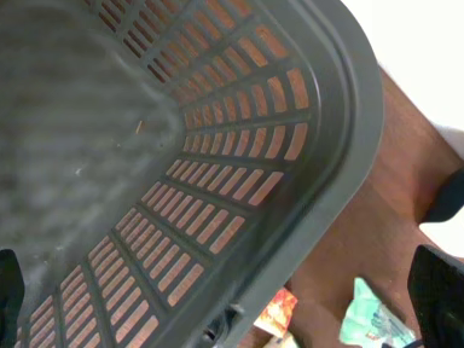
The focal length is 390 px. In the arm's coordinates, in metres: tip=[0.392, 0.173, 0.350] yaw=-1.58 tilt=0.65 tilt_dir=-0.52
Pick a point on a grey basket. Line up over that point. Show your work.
Grey basket: at (122, 129)
Going straight down, the gripper lands at: (104, 192)
Error right in the image: about 0.016 m
Error up in the image: about 0.067 m
Image right, in the arm's axes = (cos(yaw), sin(yaw)) = (cos(-1.58), sin(-1.58)) = (-0.009, -1.000)
Image up, in the arm's axes = (-sin(yaw), cos(yaw)) = (1.000, -0.009)
Move = error right * image right + error up * image up = 0.016 * (-0.009, -1.000) + 0.067 * (1.000, -0.009) = (0.067, -0.017) m
Goal = tip + move = (0.392, 0.173) + (0.067, -0.017) = (0.459, 0.156) m
Length of the move = sqrt(0.067^2 + (-0.017)^2) = 0.069 m
Lined up already (within 0.02 m)? 0.069 >= 0.02, so no
